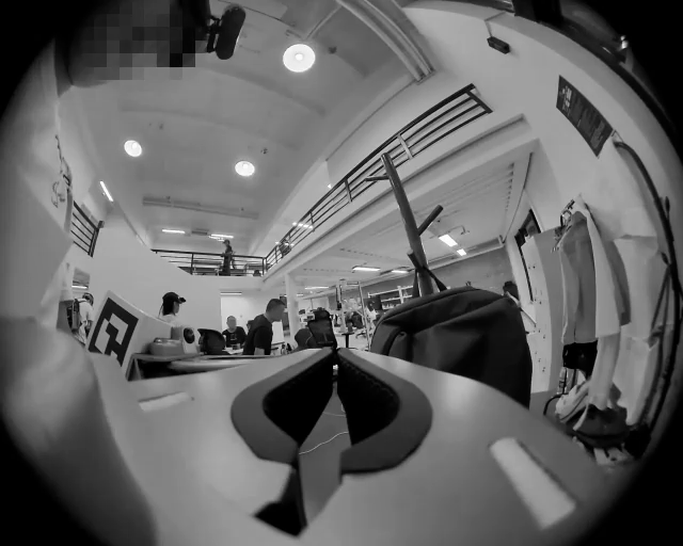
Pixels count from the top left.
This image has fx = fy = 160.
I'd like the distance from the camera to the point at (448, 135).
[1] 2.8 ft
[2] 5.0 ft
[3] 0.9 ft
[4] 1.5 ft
[2]
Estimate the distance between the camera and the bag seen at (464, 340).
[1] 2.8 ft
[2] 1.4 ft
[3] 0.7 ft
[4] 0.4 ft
[3]
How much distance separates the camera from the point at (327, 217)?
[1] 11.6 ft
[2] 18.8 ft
[1]
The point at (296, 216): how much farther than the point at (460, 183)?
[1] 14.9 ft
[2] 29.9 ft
[1]
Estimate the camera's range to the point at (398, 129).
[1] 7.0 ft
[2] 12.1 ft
[1]
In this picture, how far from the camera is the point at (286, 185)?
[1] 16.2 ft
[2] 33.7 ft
[1]
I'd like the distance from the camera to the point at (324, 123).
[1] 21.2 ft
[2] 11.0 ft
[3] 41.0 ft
[2]
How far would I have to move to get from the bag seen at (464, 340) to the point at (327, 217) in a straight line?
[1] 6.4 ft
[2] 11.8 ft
[2]
